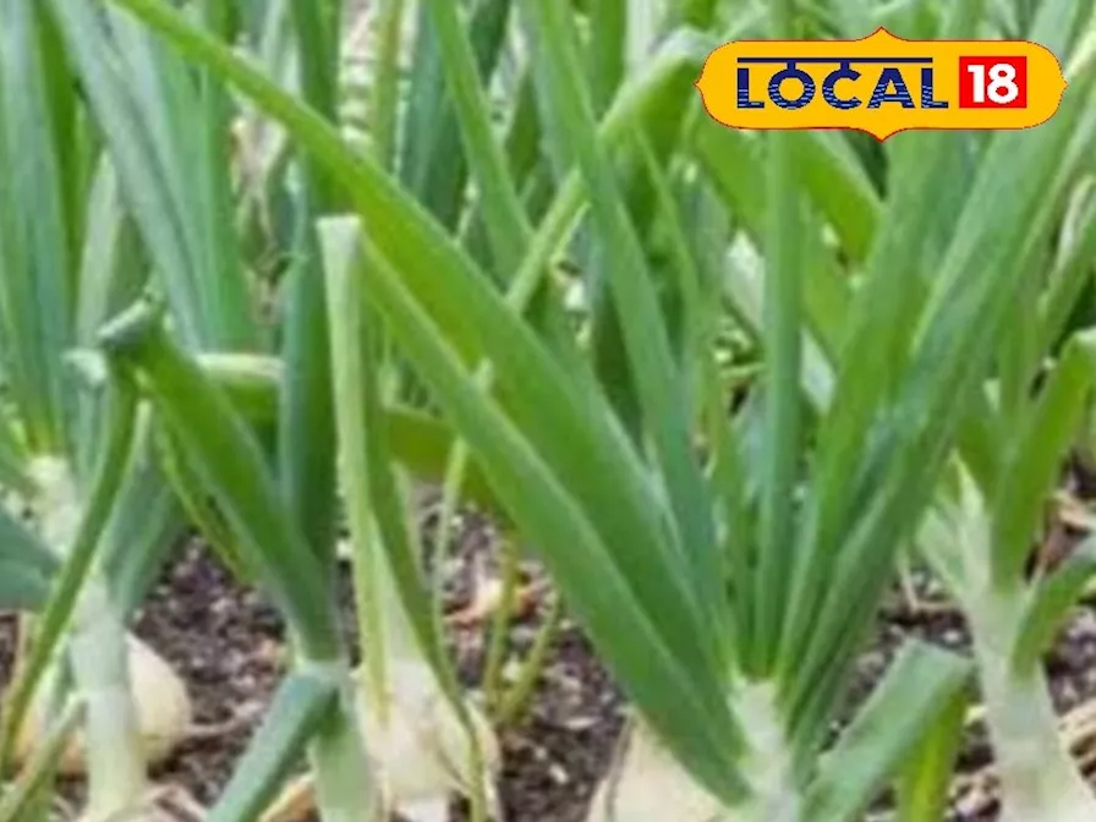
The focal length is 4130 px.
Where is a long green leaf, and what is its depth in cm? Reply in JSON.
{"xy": [230, 475], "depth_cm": 139.0}
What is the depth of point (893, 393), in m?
1.409
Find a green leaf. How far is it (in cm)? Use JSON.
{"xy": [574, 557], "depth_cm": 136.1}
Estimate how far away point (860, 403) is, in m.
1.405
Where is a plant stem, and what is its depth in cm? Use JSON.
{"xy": [96, 661], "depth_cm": 157.2}
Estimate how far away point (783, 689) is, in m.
1.446
